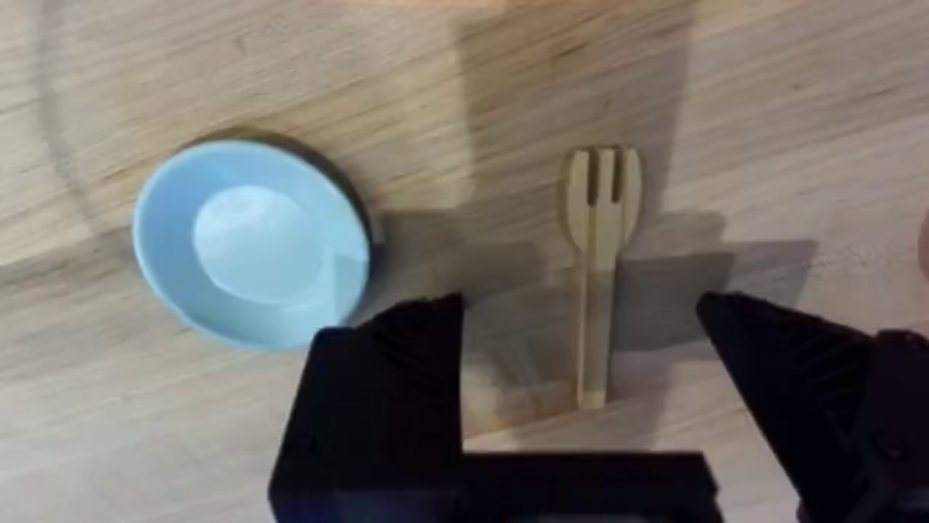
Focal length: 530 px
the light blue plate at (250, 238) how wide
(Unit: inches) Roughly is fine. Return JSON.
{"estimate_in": 3}
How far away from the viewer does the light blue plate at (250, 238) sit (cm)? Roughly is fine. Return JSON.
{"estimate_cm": 19}
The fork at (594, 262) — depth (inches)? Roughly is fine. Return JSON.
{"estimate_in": 8}
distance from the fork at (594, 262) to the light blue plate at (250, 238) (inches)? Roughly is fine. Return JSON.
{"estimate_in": 5}
